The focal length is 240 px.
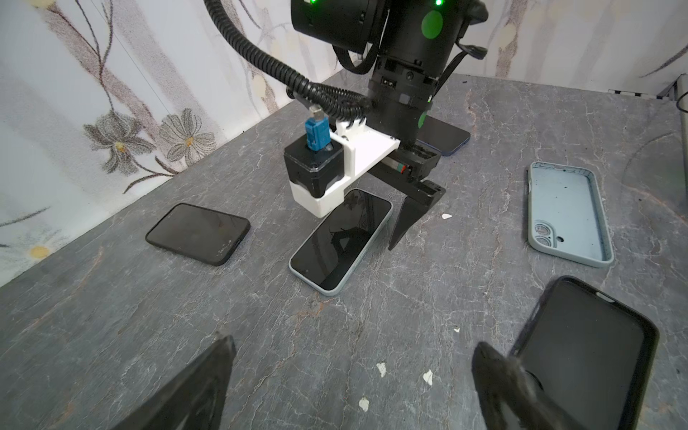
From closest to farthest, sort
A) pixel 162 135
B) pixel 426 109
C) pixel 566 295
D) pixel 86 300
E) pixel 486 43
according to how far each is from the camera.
pixel 426 109
pixel 566 295
pixel 86 300
pixel 162 135
pixel 486 43

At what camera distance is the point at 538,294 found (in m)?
0.242

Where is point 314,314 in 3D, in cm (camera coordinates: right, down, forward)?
(-4.0, 10.3, 26.0)

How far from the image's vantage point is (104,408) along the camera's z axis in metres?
0.230

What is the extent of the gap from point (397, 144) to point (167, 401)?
19.7 centimetres

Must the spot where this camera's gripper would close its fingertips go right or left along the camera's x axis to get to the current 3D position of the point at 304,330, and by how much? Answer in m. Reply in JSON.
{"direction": "left", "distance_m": 0.049}

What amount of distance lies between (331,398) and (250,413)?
7.3cm

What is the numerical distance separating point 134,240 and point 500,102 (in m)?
0.689

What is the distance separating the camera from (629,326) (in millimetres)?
211

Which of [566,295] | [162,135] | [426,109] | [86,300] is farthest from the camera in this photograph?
[162,135]

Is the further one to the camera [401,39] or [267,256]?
[267,256]

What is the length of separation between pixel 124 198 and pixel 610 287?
2.395 ft

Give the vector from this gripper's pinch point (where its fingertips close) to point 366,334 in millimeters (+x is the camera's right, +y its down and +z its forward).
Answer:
(16, 64, 146)

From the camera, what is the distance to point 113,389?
0.784 feet

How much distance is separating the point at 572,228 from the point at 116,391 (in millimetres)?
515

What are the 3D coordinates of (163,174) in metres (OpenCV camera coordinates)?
(-0.388, -0.072, 0.494)

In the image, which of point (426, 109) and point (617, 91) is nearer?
point (426, 109)

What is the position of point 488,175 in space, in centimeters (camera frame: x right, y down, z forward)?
(20.2, -5.2, 35.7)

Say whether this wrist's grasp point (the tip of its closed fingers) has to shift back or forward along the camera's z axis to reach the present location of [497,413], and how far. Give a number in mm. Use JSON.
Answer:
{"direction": "back", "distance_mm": 18}

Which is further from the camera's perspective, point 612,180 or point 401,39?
point 612,180

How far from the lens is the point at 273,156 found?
0.466m

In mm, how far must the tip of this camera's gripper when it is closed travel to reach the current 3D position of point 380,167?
153

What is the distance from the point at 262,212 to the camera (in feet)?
1.216

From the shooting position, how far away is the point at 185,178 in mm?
459

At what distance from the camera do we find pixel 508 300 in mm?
242

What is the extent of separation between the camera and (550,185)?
326mm

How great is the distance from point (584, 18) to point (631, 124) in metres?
0.252
